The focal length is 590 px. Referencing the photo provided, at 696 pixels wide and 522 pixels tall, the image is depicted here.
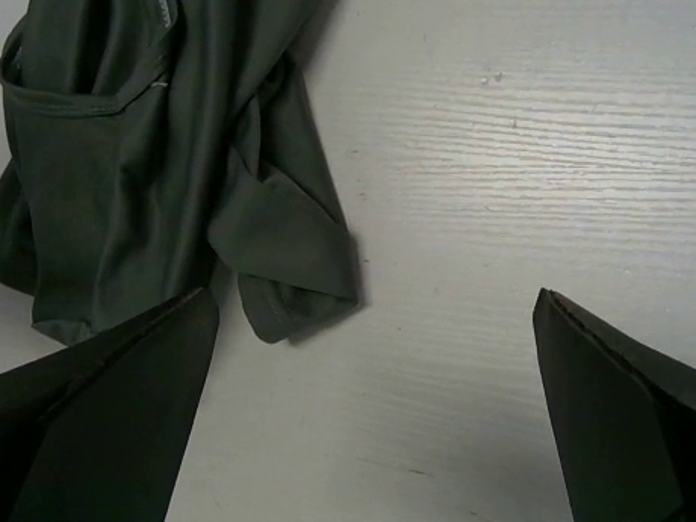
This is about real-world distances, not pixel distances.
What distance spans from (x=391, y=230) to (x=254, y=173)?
0.218 ft

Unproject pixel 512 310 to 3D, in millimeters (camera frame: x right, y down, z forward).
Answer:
(69, 21, 246)

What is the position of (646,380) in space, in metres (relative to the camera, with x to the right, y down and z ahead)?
(0.045, 0.018, 0.086)

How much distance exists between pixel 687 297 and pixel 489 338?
80 millimetres

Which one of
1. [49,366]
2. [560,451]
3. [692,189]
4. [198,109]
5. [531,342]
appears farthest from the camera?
[198,109]

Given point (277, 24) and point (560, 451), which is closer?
point (560, 451)

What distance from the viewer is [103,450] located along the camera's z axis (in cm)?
9.7

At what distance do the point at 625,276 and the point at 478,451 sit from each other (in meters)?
0.096

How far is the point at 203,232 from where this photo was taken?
0.281 meters

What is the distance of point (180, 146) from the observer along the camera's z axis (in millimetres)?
281

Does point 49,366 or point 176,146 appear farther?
point 176,146

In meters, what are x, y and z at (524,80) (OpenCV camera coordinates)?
(0.076, -0.077, 0.246)

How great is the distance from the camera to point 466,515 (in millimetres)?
253

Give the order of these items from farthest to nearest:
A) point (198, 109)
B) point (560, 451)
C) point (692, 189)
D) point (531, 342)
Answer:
1. point (198, 109)
2. point (531, 342)
3. point (692, 189)
4. point (560, 451)

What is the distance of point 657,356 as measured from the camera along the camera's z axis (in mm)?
96

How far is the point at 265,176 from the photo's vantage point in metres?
0.274

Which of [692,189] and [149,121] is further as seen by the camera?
[149,121]

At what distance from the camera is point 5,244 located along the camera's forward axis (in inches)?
14.47

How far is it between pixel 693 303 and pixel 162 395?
19.2 centimetres

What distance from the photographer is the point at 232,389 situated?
0.311m

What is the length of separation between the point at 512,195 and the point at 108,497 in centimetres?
19.5

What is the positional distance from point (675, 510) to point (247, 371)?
25.2cm

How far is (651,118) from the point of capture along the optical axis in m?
0.222
